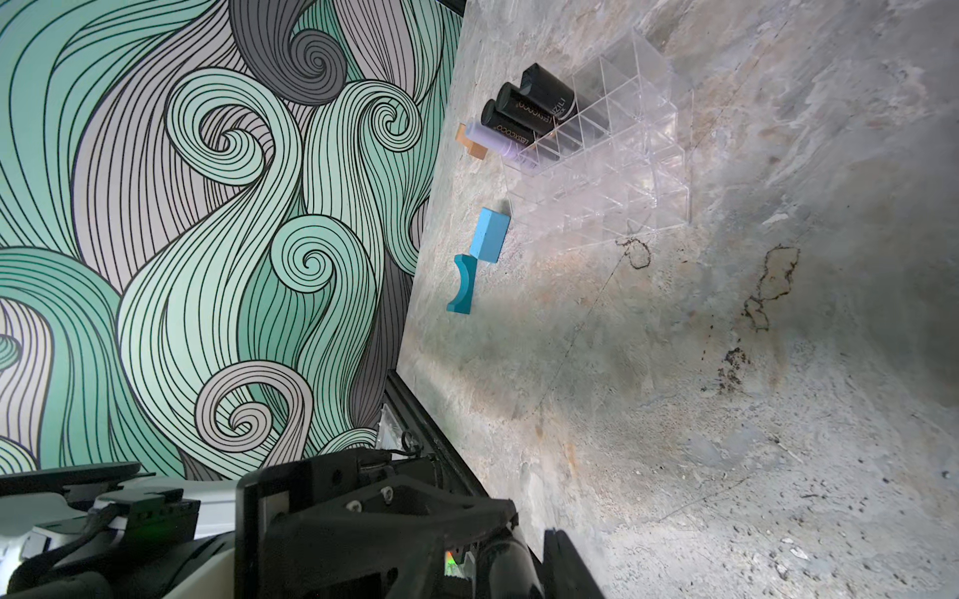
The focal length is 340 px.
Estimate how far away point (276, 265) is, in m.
0.574
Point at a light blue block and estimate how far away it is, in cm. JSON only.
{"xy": [494, 223], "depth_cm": 37.3}
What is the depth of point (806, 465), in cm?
16.1
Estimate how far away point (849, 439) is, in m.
0.149
